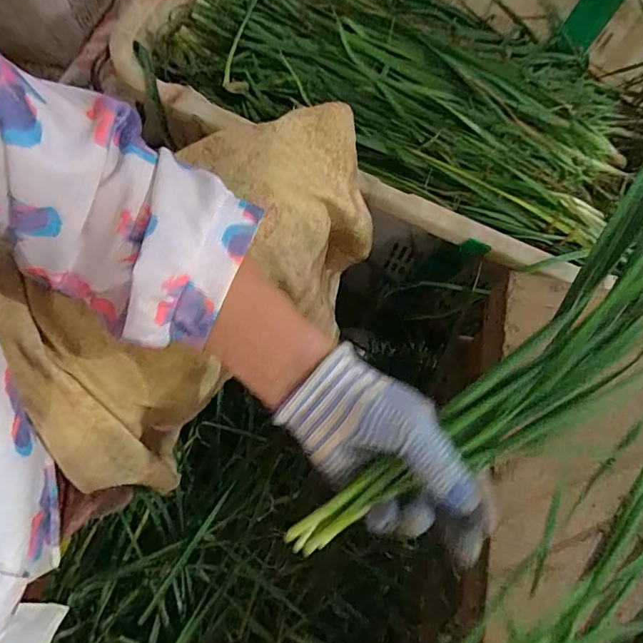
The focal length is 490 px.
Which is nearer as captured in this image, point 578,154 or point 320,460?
point 320,460

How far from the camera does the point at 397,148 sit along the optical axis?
554mm

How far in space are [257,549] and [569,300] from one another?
45.7cm

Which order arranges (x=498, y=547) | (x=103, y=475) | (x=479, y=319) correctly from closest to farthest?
(x=498, y=547) < (x=103, y=475) < (x=479, y=319)

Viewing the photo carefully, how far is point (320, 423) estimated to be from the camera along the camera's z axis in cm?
31.1

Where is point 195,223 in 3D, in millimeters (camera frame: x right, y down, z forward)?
(-76, -60, 308)

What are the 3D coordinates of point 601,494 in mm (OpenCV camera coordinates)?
(225, 138, 375)

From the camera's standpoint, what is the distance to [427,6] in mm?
746

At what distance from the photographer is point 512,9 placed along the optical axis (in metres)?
0.727

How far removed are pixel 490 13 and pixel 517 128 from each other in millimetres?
278

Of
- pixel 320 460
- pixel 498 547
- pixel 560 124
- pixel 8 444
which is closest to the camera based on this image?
pixel 8 444

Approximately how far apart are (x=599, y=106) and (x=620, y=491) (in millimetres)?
577

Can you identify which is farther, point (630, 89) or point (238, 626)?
point (630, 89)

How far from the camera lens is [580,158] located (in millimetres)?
609

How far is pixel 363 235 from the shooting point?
0.457 metres

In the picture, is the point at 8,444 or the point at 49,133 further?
the point at 49,133

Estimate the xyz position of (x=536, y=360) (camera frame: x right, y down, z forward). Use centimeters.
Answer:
(13.3, 2.4, 29.0)

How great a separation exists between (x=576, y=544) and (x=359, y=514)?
198 millimetres

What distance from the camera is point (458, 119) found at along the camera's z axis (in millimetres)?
579

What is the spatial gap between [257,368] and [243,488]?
1.132 feet

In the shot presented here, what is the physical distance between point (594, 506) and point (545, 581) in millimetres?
71

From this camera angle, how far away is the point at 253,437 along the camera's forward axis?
2.094ft

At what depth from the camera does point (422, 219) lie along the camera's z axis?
0.508 metres
